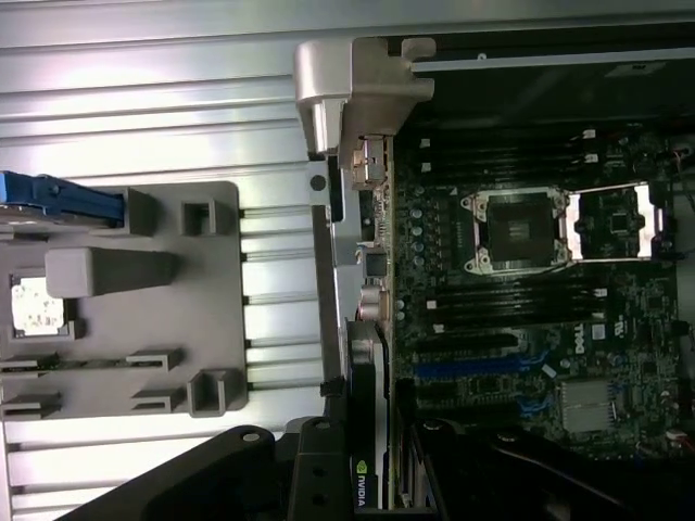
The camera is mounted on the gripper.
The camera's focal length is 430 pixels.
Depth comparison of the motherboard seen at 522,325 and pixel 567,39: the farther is the motherboard seen at 522,325.
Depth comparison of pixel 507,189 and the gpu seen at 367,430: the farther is pixel 507,189.
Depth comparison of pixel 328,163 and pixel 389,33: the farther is pixel 389,33.
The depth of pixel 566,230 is 37.0 centimeters.
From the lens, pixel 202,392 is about 36.3 centimeters away.
